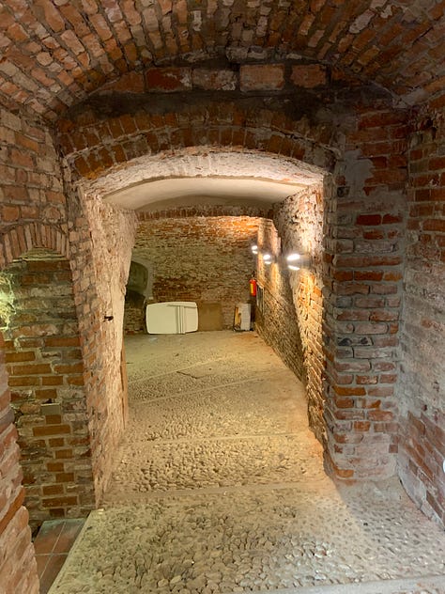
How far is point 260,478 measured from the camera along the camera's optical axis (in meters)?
3.45

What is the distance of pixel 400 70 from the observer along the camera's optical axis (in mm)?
2293

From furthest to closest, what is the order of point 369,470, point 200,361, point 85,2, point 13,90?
point 200,361
point 369,470
point 13,90
point 85,2

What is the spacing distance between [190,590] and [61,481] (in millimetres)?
1334

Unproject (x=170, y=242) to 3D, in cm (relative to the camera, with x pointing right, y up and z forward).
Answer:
(-109, 113, 824)

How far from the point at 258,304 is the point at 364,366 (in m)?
5.83

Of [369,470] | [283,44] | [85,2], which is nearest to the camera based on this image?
[85,2]

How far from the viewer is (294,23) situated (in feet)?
7.11

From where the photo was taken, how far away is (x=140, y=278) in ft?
31.2

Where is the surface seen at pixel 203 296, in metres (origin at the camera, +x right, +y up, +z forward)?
(-0.46, 0.01, 9.43)

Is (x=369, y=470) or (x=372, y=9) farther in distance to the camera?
(x=369, y=470)

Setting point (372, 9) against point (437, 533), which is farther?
point (437, 533)

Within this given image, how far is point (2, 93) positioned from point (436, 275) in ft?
8.62

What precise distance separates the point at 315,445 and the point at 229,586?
5.79 ft

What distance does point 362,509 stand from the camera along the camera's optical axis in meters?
2.93

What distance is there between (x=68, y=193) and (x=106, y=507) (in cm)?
246

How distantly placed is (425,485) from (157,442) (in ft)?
8.44

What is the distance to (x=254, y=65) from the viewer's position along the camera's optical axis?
8.42 feet

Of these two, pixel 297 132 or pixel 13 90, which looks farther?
pixel 297 132

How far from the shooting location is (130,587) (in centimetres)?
241

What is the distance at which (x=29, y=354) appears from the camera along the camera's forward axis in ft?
9.70

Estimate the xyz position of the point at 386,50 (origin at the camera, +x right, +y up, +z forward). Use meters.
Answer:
(0.90, 1.35, 2.17)

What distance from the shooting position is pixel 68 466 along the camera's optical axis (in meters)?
3.08
